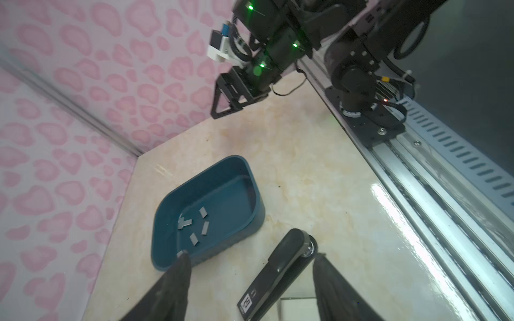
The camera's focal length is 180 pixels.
claw tip to the blue tray near (x=222, y=190) distance (cm) = 35.8
